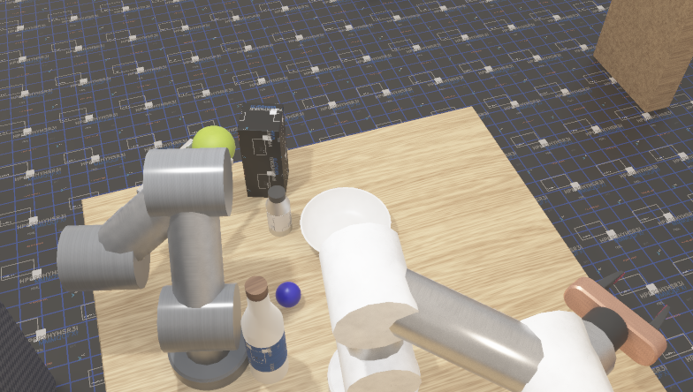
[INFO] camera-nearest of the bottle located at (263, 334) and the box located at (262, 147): bottle
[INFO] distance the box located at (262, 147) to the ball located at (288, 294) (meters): 0.26
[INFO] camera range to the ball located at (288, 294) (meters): 1.14
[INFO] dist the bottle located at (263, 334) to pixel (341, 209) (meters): 0.38
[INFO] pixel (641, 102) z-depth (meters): 2.40
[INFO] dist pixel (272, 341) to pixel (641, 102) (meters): 1.88
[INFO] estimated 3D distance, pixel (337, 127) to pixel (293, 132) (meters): 0.15
